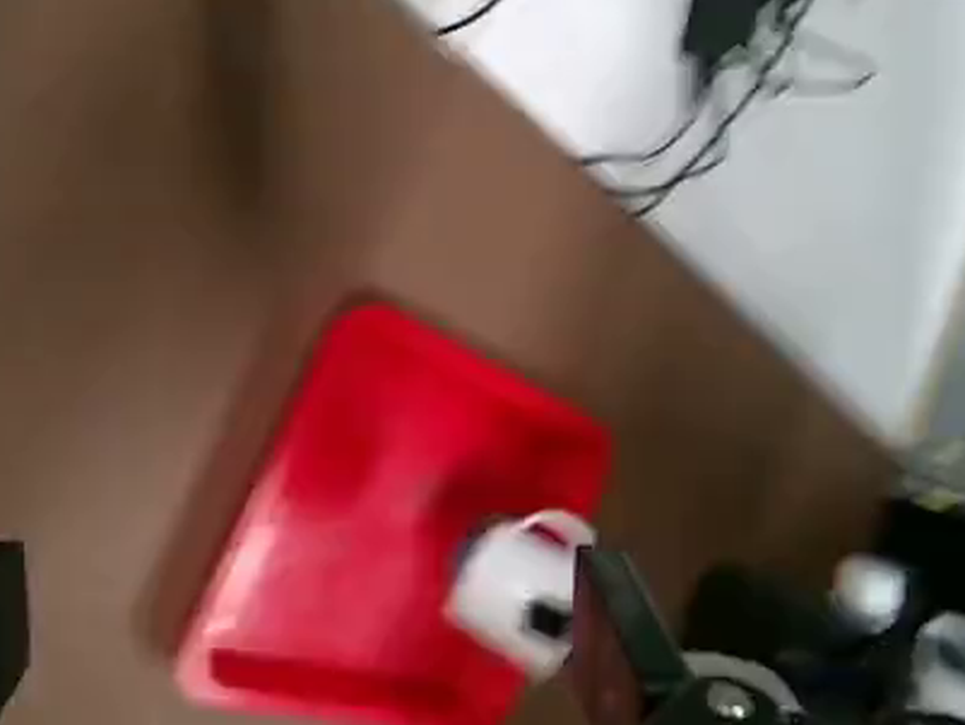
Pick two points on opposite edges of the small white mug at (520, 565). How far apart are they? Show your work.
True size ~ 9.4 cm
Edge pixels: (501, 654), (532, 515)
Apparent size = sqrt((532 - 501)**2 + (654 - 515)**2) = 142 px
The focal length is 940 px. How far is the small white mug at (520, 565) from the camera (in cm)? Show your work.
Depth = focal length * true size / apparent size = 940 * 9.4 / 142 = 62.2 cm
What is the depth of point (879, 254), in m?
1.122
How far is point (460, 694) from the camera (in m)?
0.739
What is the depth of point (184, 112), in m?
0.518
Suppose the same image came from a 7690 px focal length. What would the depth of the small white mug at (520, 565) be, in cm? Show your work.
Depth = focal length * true size / apparent size = 7690 * 9.4 / 142 = 509.1 cm
